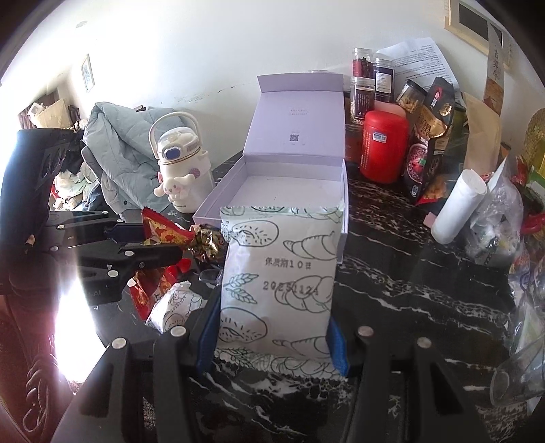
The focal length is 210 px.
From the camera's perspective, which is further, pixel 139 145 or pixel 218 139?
pixel 218 139

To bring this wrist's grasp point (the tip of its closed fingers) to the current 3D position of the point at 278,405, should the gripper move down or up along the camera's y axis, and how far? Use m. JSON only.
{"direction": "down", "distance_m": 0.139}

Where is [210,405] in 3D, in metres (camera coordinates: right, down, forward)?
(-0.066, 0.185, 0.167)

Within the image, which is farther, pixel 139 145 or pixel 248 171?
pixel 139 145

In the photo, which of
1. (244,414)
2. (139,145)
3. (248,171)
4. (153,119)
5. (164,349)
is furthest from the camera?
(153,119)

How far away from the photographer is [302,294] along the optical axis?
0.088 m

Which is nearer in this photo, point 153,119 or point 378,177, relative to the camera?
point 378,177

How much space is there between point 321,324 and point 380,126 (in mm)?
409

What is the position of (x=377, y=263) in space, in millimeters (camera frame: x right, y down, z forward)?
(157, 41, 277)

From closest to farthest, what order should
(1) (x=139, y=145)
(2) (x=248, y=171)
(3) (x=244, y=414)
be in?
(3) (x=244, y=414) < (2) (x=248, y=171) < (1) (x=139, y=145)

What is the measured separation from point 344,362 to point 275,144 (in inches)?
17.44

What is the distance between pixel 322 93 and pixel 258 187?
30.9 cm

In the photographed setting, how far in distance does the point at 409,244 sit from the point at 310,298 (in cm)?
29.7

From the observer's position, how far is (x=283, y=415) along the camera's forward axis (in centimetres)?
15.6

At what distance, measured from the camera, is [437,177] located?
1.097ft

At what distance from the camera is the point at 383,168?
1.281 feet

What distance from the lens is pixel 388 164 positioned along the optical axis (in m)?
0.378

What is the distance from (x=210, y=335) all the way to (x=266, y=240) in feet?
0.168

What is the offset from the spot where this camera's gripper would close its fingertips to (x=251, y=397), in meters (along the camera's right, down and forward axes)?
(-0.021, 0.135, 0.044)

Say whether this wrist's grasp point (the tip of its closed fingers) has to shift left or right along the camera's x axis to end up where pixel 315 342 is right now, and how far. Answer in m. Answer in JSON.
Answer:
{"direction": "right", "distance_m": 0.019}

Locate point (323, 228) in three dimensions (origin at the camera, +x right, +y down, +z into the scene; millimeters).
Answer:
(26, -4, 98)

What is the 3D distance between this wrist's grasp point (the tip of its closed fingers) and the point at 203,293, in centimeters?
17.9

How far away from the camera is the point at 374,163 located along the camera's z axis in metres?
0.395

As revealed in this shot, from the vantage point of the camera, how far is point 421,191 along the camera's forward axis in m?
0.334

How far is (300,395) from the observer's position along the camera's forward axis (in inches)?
6.71

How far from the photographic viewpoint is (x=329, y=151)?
39.8 centimetres

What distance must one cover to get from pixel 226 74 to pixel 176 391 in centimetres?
89.0
